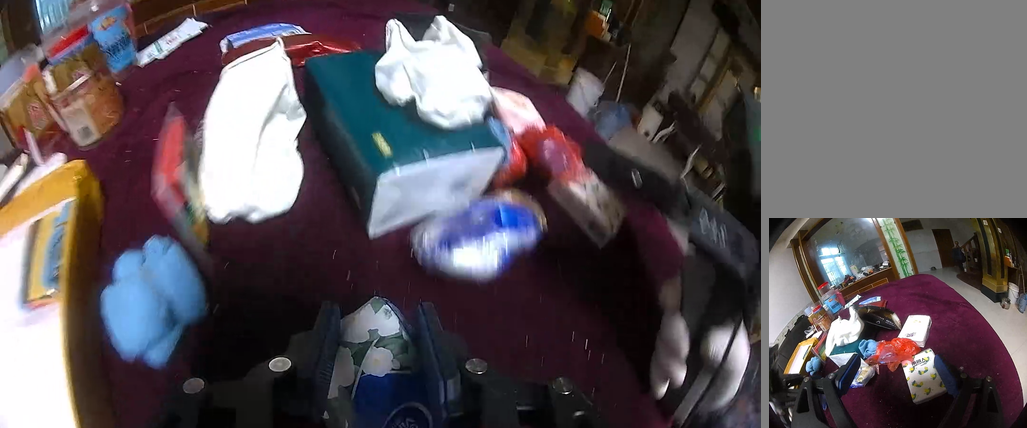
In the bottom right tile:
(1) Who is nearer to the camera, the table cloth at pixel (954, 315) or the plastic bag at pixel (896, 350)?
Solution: Looks like the plastic bag.
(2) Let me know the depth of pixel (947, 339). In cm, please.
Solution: Pixel (947, 339) sits about 17.9 cm away.
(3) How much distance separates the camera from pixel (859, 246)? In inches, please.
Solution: Depth: 37.0 in.
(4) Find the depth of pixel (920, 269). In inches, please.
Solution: It's 144.6 in away.
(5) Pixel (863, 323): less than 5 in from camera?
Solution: No
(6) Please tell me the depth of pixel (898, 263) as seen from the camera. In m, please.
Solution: Around 1.134 m.
